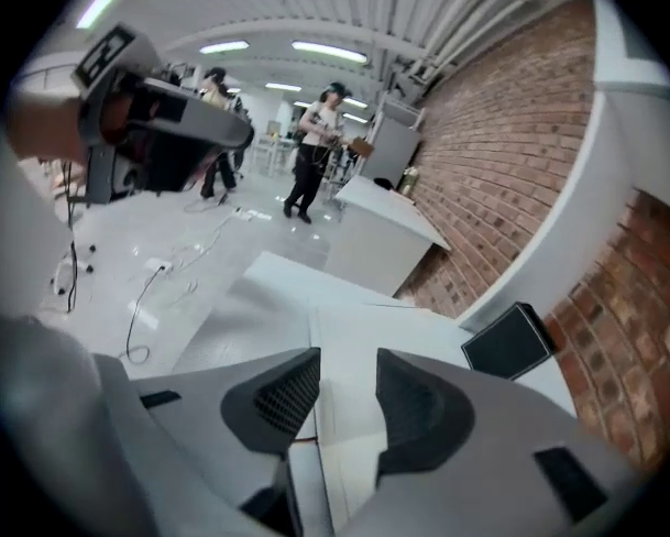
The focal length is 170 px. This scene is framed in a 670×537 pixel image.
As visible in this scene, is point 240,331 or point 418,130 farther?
point 418,130

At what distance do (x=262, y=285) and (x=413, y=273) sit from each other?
1.01 m

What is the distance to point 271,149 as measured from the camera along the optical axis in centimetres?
294.2

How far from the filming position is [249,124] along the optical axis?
0.10 m

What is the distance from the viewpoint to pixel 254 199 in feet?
6.73

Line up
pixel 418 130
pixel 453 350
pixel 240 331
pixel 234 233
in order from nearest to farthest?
pixel 240 331
pixel 453 350
pixel 234 233
pixel 418 130

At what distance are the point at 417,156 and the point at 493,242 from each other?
1681 millimetres

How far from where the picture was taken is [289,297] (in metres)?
0.20

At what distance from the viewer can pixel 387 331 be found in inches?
7.85

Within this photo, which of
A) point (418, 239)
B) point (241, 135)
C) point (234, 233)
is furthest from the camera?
point (234, 233)

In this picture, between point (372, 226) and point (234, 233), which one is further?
point (234, 233)

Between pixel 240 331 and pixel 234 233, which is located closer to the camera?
pixel 240 331

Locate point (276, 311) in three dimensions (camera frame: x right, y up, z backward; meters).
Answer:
(-0.064, -0.047, -0.174)

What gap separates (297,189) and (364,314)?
1.88 metres

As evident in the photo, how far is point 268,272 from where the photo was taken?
215 mm

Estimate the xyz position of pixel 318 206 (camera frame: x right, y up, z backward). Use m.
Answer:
(-0.266, 0.981, -2.530)

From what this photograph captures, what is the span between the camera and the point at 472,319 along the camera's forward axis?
0.24 metres

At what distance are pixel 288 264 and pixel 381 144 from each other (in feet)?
6.74

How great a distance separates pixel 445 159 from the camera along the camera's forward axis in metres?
0.98

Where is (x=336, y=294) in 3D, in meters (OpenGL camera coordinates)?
(0.001, -0.036, -0.226)

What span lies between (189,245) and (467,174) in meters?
2.04

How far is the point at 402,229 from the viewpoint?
2.308 feet

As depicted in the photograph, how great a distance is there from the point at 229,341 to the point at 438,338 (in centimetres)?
26.9
